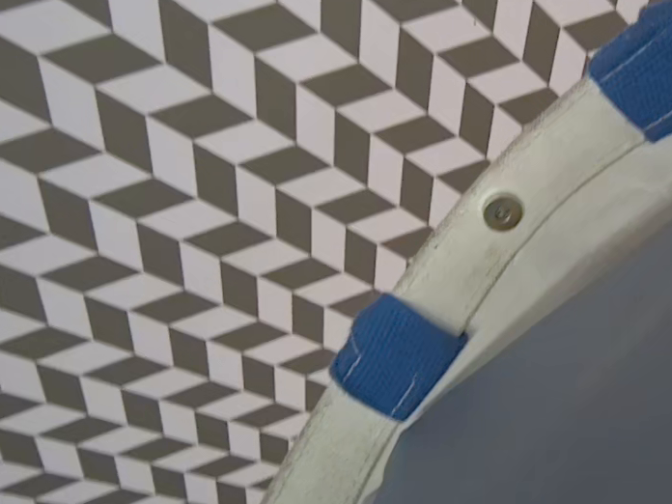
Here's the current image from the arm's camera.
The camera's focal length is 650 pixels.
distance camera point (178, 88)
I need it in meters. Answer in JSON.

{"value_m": 0.340}

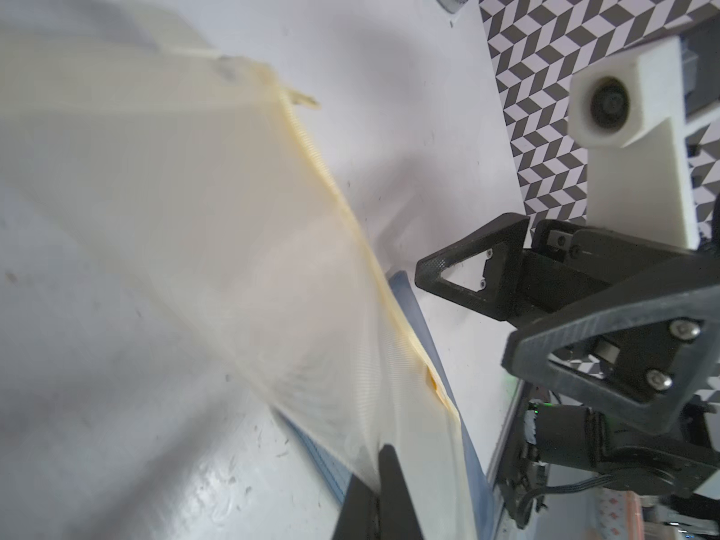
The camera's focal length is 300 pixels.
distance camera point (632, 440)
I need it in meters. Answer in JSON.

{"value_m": 0.256}

